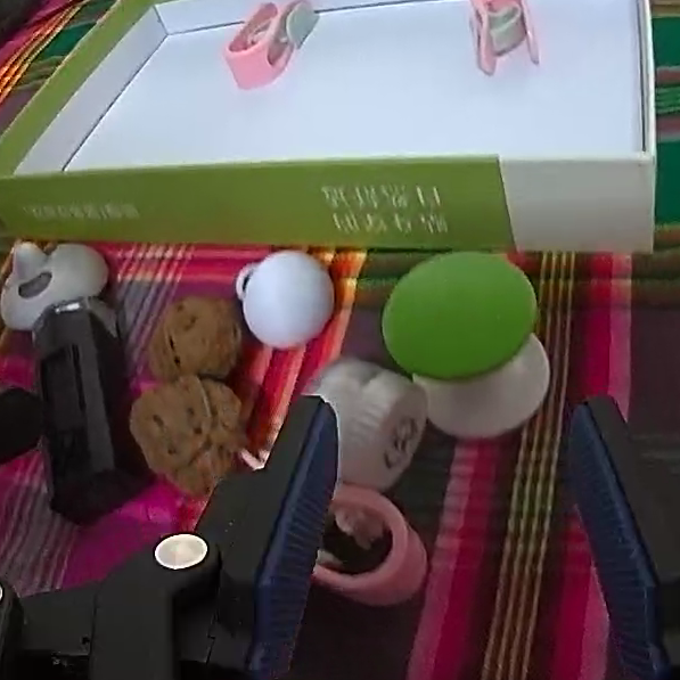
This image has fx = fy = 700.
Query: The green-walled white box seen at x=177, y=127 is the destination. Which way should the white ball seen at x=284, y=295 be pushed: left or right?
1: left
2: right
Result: 1
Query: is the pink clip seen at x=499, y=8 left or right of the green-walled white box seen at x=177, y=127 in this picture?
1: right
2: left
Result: 1
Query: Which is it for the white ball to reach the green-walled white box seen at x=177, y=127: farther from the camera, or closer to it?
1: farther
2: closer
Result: 1
